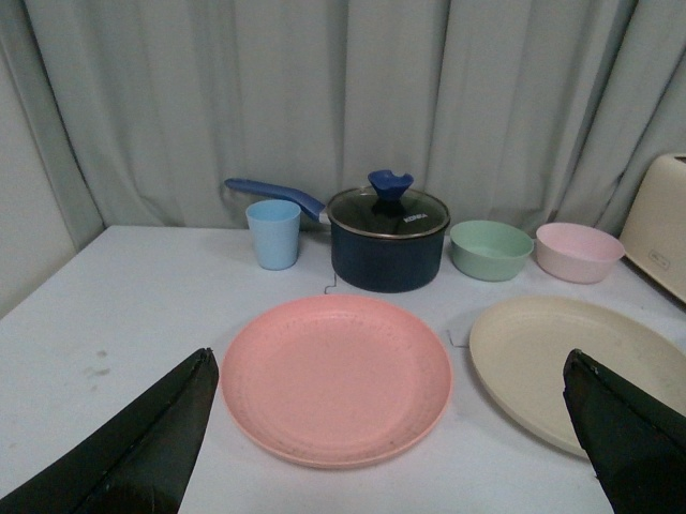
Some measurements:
How should I move — left/right, up/down — so the gripper aims at the pink plate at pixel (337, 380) (millimetres)? Reply in plain English.
Answer:
Lining up the fingers on the pink plate means moving them 14 mm left and 257 mm down.
Approach-axis distance from fingertips to the pink plate, please. Give it in millimetres. Reply in plain English.
Answer:
The remaining forward travel before the fingers are even with the pink plate is 245 mm.
